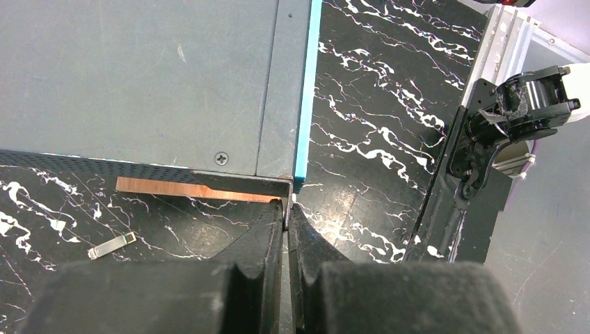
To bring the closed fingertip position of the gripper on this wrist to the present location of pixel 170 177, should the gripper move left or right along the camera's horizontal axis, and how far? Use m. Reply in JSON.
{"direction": "left", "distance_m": 0.051}

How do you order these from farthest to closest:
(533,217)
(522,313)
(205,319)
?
1. (533,217)
2. (522,313)
3. (205,319)

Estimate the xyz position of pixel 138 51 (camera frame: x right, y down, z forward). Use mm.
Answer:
(-64, -50, 126)

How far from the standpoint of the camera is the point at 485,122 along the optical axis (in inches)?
18.35

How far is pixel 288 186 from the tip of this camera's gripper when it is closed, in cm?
2.8

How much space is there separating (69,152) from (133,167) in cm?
2.4

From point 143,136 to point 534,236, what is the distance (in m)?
0.611

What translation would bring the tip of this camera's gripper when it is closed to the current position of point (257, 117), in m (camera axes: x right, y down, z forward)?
(-0.011, -0.039, -0.027)

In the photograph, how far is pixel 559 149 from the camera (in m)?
0.543

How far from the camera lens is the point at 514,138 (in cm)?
42.6

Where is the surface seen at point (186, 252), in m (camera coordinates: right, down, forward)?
(-0.139, 0.112, 0.404)

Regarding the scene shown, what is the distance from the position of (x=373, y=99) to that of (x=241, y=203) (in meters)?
0.278

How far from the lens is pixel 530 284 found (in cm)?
47.3

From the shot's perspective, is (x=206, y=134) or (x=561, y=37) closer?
(x=206, y=134)

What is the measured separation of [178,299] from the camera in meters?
0.031

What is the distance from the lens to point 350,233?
0.445 m

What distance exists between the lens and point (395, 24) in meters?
0.547

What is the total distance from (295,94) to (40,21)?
11.3cm

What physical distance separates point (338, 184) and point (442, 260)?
200 mm

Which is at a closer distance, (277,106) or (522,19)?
(277,106)

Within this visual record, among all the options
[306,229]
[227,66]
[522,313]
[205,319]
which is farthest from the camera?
[522,313]

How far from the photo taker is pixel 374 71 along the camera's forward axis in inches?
20.33

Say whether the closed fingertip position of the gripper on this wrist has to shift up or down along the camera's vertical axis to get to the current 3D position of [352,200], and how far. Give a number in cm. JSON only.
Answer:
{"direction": "down", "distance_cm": 2.9}

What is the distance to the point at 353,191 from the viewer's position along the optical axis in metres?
0.461

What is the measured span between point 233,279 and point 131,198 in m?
0.425

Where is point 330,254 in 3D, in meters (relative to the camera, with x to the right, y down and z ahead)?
(0.012, 0.024, 0.084)

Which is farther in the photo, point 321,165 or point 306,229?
point 321,165
